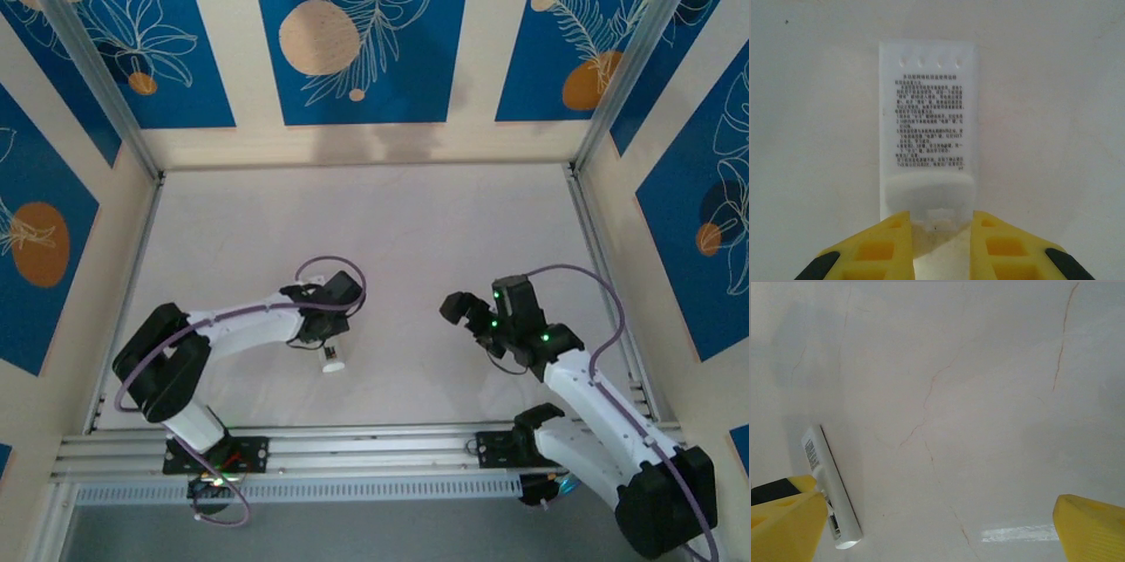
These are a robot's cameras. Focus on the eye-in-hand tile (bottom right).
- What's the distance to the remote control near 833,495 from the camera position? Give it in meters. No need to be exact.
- 0.32 meters from the camera.
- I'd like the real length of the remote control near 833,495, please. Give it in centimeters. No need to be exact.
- 18 centimeters or so.
